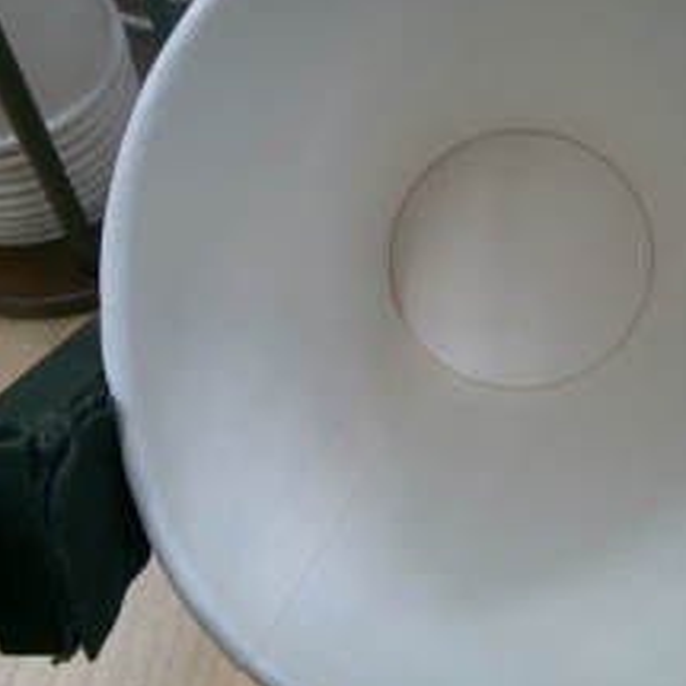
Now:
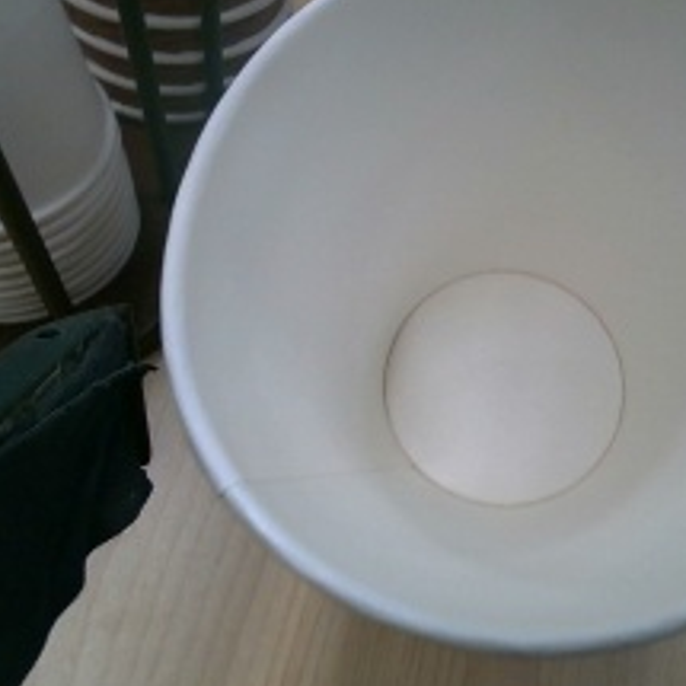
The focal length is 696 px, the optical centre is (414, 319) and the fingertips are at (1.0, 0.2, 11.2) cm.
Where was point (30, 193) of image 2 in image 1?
[43, 102]
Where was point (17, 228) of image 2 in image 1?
[32, 143]
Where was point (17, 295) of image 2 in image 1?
[30, 213]
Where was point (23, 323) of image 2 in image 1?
[39, 244]
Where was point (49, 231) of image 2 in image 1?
[63, 143]
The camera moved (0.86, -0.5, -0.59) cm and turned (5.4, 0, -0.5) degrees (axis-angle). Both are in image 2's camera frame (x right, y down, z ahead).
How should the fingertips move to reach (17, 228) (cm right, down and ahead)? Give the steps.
Match in image 1: (32, 143)
Lens distortion: small
Corrected for the turn = (32, 143) rotated by (-5.4, 0, 0.5) degrees = (41, 208)
Shift in x = 41 - 17 = 24 px
Pixels from centre = 41 - 414 = -373 px
Depth = (focal length * move right - pixels from centre * move ahead) / shift = (696 * 0.86 - (-373) * (-0.59)) / 24 = (598.56 - 220.07) / 24 = 378.49 / 24 = 15.8 cm
Right of the camera = (x - centre x) * depth / focal length = (17 - 414) * 15.8 / 696 = -9.0 cm
Down from the camera = (y - centre y) * depth / focal length = (228 - 319) * 15.8 / 696 = -2.1 cm
Offset = (right, down, depth) - fingertips = (-9.0, -2.1, 15.8) - (1.0, 0.2, 11.2) = (-10.0, -2.3, 4.6) cm
Between the fingers? no
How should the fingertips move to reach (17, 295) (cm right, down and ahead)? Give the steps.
Match in image 1: (30, 213)
Lens distortion: small
Corrected for the turn = (30, 213) rotated by (-5.4, 0, 0.5) degrees = (34, 276)
Shift in y = 276 - 295 = -19 px
Pixels from centre = 276 - 319 = -43 px
Depth = (focal length * move down - pixels from centre * move ahead) / shift = (696 * (-0.5) - (-43) * (-0.59)) / (-19) = (-348 - 25.37) / (-19) = -373.37 / (-19) = 19.7 cm
Right of the camera = (x - centre x) * depth / focal length = (17 - 414) * 19.7 / 696 = -11.2 cm
Down from the camera = (y - centre y) * depth / focal length = (295 - 319) * 19.7 / 696 = -0.7 cm
Offset = (right, down, depth) - fingertips = (-11.2, -0.7, 19.7) - (1.0, 0.2, 11.2) = (-12.2, -0.9, 8.5) cm
Between the fingers? no
